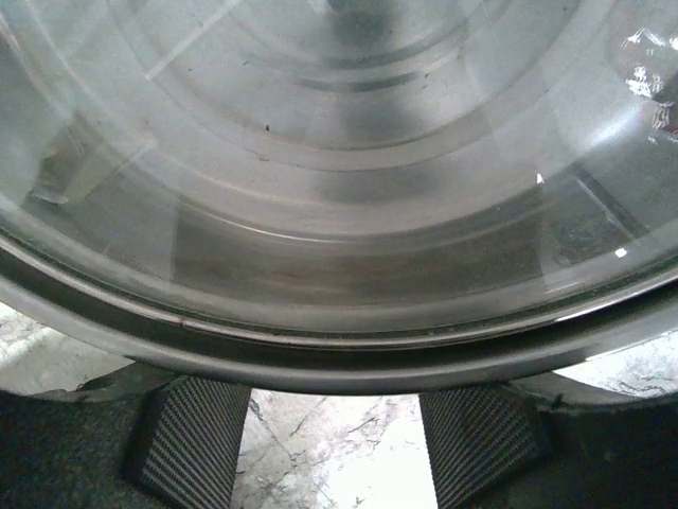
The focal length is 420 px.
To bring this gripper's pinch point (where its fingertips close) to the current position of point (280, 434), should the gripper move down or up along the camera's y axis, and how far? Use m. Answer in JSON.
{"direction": "down", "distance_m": 0.057}

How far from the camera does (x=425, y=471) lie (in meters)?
0.17

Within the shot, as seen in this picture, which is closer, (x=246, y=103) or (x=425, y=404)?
(x=425, y=404)

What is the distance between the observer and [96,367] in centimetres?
17.9

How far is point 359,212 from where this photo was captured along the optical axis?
6.10 inches

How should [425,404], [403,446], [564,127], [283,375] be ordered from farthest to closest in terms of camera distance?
[403,446], [564,127], [425,404], [283,375]

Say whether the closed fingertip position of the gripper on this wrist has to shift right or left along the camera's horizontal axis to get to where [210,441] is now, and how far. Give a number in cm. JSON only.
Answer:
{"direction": "left", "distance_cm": 2.3}

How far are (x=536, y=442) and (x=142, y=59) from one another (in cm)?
17.3

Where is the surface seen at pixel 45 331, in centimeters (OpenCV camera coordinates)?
(-12.9, 3.2, 17.9)

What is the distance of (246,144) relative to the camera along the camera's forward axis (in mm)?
160

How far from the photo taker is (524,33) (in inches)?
5.60

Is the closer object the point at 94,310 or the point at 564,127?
the point at 94,310

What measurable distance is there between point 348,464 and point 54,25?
20.2 cm

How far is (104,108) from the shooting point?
0.15 meters

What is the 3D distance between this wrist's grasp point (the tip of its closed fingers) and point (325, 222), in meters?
0.03

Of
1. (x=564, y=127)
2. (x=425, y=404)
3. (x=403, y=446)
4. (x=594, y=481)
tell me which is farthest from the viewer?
(x=403, y=446)

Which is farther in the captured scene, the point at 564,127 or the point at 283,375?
the point at 564,127

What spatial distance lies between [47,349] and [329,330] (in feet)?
0.51

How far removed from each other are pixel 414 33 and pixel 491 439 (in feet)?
0.44

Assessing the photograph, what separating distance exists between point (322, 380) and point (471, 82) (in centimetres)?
12.1

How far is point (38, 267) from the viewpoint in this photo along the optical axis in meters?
0.09

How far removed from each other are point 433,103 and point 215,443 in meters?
0.13

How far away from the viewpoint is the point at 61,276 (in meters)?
0.09

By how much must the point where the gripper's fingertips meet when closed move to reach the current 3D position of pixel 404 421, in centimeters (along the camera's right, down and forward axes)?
(3.1, 4.9, 1.9)

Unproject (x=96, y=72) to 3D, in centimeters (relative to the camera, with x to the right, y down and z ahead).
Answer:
(-9.2, -6.9, 15.4)

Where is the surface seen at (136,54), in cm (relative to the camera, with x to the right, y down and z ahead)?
(-7.7, -7.6, 15.4)

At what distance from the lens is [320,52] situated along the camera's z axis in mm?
151
